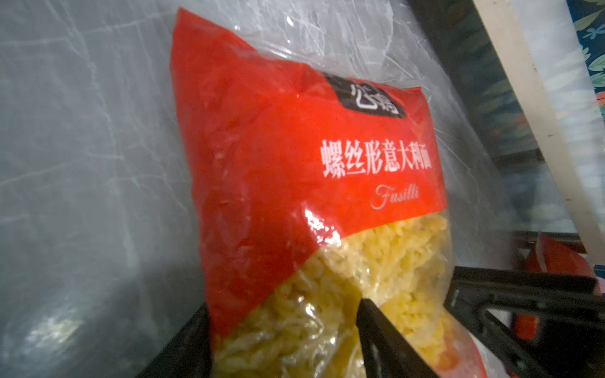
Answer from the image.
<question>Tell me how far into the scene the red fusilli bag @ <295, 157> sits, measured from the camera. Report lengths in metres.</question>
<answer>0.075 m</answer>
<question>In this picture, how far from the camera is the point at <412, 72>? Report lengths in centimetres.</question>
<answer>19.6 cm</answer>
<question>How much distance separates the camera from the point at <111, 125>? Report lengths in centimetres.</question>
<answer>8.7 cm</answer>
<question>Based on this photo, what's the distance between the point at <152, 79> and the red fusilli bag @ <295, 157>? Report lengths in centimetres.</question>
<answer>7.7 cm</answer>
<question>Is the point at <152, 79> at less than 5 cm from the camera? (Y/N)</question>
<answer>N</answer>
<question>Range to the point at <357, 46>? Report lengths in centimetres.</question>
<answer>16.3 cm</answer>
